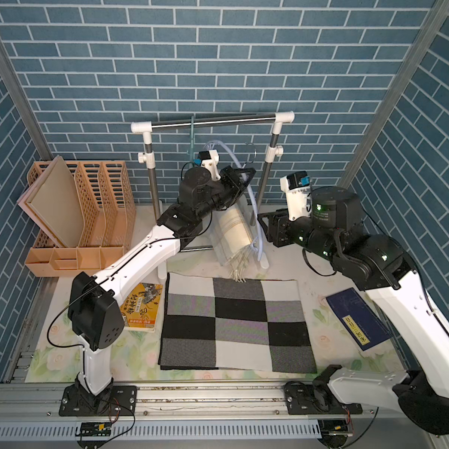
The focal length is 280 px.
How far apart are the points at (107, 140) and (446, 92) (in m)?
1.02
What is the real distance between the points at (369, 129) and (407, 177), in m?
0.24
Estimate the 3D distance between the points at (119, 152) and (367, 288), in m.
0.93
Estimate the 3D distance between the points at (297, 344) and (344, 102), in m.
0.80
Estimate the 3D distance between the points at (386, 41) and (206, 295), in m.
0.93
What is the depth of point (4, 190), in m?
0.83
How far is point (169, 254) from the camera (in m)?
0.57
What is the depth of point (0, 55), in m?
0.78
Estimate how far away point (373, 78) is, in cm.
85.9
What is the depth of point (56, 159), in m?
0.95
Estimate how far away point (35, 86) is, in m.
0.87
